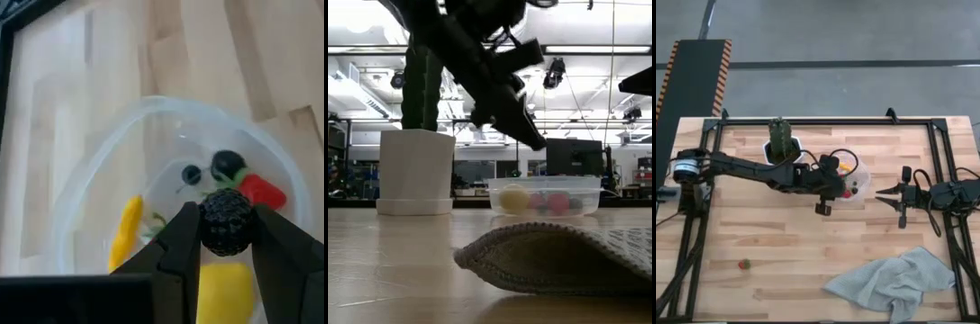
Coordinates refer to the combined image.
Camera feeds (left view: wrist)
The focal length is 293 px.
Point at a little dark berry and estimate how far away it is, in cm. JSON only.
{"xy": [228, 220], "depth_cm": 9.6}
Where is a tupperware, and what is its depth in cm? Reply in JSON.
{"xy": [91, 184], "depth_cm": 28.1}
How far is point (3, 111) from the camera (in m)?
0.38
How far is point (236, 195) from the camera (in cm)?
10.4
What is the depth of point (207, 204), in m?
0.10
